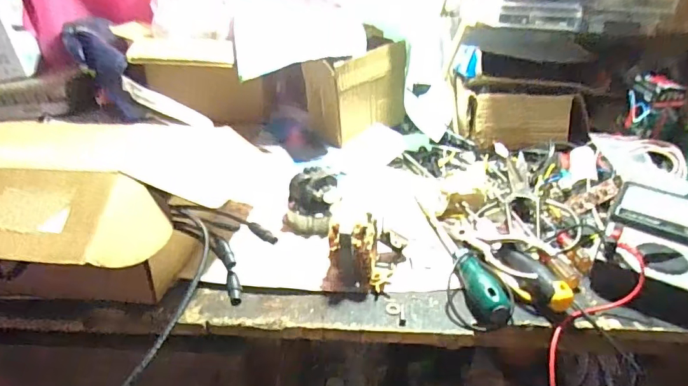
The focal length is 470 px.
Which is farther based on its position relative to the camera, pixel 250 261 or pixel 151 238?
pixel 250 261

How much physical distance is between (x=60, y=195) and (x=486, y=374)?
18.32 inches

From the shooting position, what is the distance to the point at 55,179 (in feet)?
1.260

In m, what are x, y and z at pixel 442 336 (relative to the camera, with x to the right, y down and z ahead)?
(0.090, 0.131, 0.425)

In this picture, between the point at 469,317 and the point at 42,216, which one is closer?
the point at 42,216

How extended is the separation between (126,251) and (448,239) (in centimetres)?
34.0

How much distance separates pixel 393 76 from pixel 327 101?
123mm

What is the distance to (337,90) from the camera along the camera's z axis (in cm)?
68.9

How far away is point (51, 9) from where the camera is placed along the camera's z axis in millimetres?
874

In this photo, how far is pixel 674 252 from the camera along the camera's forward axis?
0.459 m

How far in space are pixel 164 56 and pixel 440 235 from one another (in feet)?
1.836

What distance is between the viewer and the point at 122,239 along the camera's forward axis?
1.228 ft

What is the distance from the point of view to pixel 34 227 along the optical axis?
1.206 ft

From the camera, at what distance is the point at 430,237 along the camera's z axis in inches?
21.48

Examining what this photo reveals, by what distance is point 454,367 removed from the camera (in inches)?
21.29

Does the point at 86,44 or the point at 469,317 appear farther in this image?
the point at 86,44

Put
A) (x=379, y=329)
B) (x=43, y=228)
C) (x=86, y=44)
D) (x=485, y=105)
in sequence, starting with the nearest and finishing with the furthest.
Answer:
1. (x=43, y=228)
2. (x=379, y=329)
3. (x=485, y=105)
4. (x=86, y=44)

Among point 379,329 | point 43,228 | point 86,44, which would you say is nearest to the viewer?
point 43,228

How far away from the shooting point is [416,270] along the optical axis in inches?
19.56

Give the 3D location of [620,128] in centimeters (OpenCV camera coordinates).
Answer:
(40.5, -9.5, 68.3)

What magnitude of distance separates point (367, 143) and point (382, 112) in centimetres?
6.2

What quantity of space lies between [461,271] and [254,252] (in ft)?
0.754

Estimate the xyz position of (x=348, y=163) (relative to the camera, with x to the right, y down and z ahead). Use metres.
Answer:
(0.007, -0.045, 0.715)
